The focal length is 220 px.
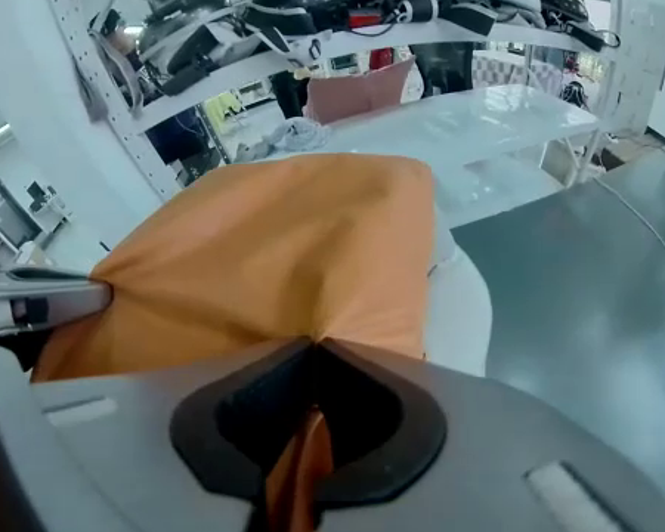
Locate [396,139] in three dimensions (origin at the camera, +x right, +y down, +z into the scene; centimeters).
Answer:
(25.8, -48.3, 76.5)

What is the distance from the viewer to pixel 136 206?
452 mm

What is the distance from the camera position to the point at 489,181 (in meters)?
1.10

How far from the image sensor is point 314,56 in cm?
31.6

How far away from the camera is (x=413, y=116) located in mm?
861

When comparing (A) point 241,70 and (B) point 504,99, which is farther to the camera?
(B) point 504,99

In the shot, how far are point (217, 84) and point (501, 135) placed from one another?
970mm

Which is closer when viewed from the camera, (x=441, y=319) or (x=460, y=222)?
(x=441, y=319)

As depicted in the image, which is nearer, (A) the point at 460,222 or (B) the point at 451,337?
(B) the point at 451,337

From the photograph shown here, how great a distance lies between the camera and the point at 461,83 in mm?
963

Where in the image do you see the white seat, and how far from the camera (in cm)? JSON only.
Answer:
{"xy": [469, 287], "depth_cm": 45.0}

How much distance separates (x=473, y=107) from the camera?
2.705 feet

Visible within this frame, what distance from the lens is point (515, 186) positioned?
1027 millimetres

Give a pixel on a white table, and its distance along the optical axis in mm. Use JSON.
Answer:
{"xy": [475, 129], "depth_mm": 713}

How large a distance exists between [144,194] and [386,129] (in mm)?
926

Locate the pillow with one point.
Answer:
[271, 254]

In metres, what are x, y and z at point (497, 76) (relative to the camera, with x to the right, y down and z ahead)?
(1.338, -1.413, 1.147)

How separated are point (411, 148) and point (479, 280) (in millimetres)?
521

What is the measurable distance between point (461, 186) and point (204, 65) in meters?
1.28

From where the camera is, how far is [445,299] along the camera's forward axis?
17.64 inches
